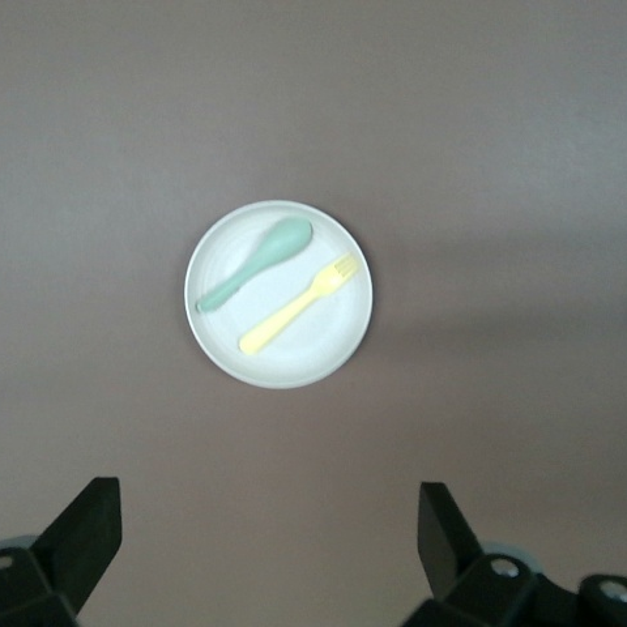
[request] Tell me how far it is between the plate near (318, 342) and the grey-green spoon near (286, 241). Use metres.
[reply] 0.118
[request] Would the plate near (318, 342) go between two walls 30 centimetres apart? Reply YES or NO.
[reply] YES
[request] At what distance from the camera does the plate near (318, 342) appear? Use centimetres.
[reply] 56.3
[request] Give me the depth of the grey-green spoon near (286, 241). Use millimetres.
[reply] 530
